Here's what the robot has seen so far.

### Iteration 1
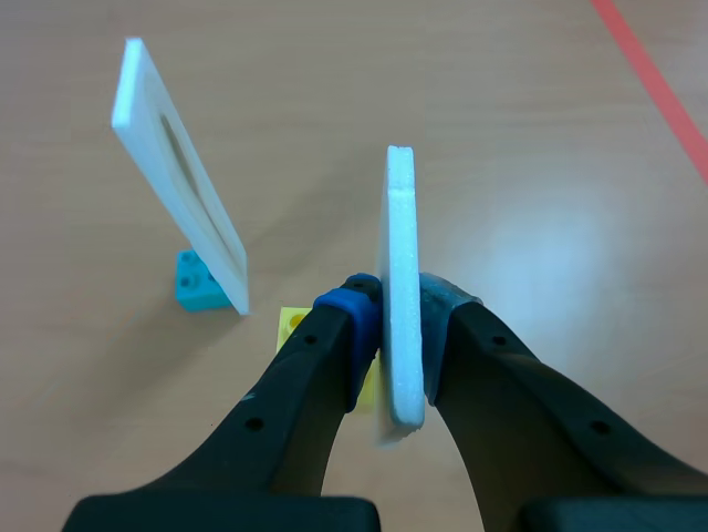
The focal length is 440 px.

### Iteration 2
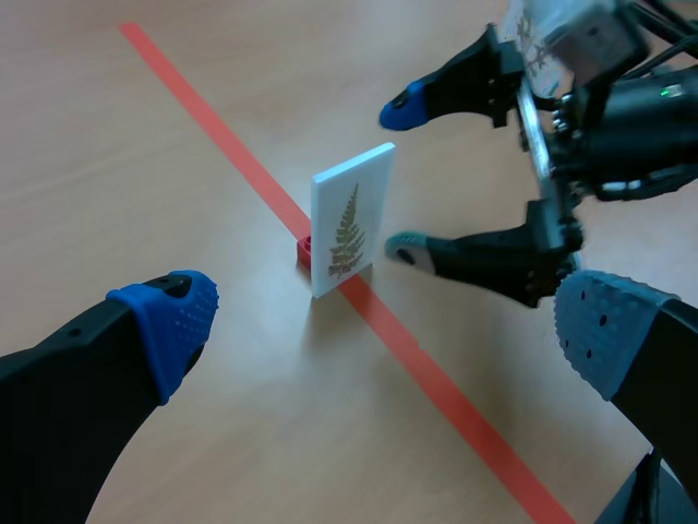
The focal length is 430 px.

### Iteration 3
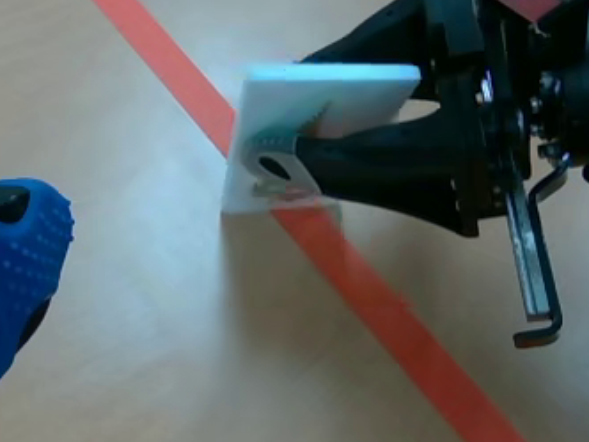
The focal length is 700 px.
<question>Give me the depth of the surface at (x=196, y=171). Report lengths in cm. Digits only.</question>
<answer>31</answer>
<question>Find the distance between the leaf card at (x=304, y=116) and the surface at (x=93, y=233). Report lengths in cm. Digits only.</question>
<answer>11</answer>
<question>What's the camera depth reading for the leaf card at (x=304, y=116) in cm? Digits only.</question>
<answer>24</answer>
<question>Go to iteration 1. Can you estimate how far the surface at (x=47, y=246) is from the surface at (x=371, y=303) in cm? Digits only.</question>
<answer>27</answer>
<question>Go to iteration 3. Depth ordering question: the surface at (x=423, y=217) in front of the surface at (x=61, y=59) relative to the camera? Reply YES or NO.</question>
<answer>YES</answer>
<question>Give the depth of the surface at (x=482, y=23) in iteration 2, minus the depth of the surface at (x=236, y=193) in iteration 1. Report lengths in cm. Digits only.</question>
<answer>19</answer>
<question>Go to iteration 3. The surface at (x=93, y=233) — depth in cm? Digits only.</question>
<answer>29</answer>
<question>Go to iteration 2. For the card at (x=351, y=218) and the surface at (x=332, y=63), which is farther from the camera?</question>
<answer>surface at (x=332, y=63)</answer>
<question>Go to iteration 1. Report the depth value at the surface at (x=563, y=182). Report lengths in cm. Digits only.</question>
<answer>29</answer>
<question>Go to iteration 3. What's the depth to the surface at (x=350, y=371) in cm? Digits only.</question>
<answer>28</answer>
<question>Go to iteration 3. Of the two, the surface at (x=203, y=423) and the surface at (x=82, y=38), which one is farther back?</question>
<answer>surface at (x=82, y=38)</answer>
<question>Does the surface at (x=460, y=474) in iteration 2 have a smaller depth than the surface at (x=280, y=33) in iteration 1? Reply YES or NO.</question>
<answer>YES</answer>
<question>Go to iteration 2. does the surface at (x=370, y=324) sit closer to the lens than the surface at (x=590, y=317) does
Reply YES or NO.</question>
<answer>NO</answer>
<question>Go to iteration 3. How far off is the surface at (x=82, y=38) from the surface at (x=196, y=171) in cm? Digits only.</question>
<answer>9</answer>
